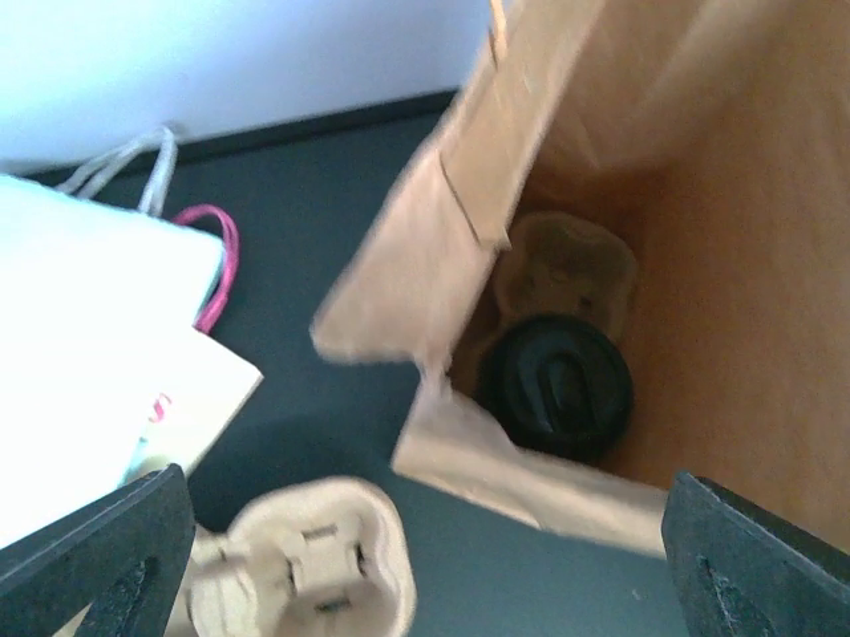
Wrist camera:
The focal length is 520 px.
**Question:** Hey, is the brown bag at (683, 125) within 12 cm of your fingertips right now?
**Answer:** No

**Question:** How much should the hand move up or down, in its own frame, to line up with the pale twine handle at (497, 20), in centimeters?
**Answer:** 8.4 cm up

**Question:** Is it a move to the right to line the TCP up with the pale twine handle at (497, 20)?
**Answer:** Yes

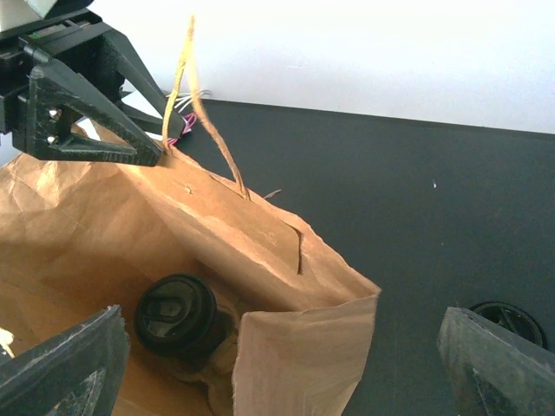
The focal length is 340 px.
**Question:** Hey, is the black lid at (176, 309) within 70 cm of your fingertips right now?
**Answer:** Yes

